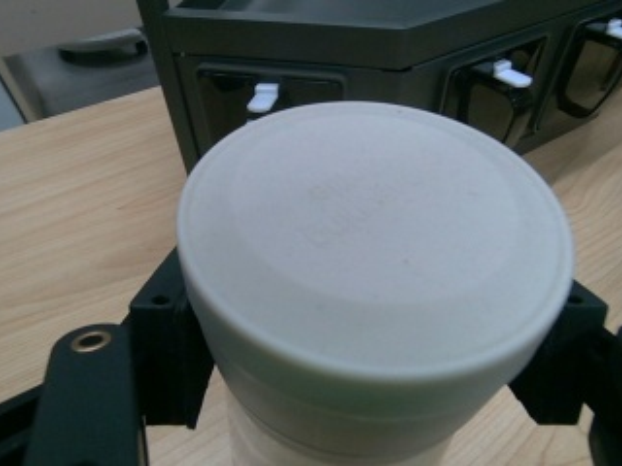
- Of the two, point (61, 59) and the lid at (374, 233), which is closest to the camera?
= lid at (374, 233)
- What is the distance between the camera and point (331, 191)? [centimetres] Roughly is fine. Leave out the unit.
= 7
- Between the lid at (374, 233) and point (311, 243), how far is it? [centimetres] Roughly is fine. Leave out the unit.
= 1
